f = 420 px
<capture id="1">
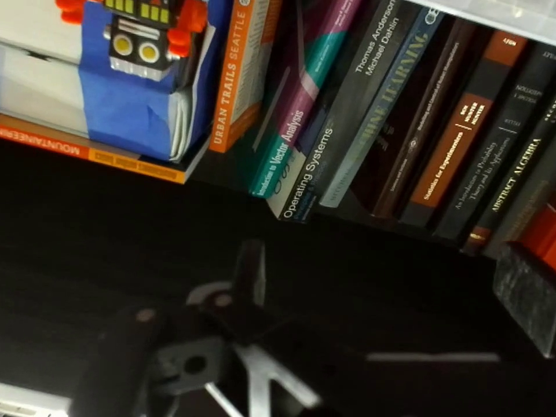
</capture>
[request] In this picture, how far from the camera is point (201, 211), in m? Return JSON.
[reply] {"answer_m": 0.547}
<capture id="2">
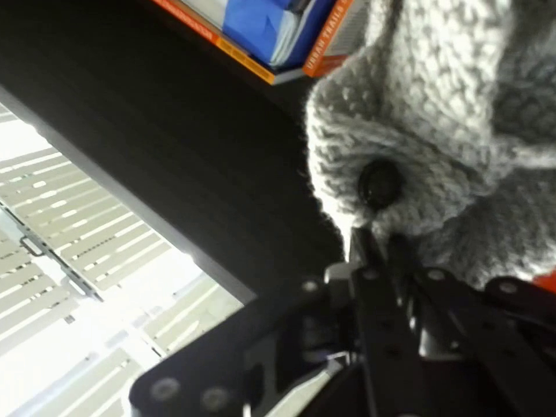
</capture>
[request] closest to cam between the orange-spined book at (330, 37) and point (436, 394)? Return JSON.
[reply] {"answer": "point (436, 394)"}
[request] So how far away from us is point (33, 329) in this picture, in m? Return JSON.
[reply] {"answer_m": 3.235}
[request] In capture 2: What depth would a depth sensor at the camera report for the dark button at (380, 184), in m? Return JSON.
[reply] {"answer_m": 0.145}
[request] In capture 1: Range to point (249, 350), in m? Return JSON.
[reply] {"answer_m": 0.095}
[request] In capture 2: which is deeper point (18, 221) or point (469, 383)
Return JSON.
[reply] {"answer": "point (18, 221)"}
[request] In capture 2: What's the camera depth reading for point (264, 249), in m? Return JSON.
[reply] {"answer_m": 0.475}
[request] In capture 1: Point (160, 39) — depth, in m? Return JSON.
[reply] {"answer_m": 0.212}
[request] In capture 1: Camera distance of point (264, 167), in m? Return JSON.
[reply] {"answer_m": 0.403}
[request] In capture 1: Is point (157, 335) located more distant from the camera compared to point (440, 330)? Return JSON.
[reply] {"answer": false}
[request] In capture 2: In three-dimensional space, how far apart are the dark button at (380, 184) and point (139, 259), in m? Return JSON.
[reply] {"answer_m": 4.076}
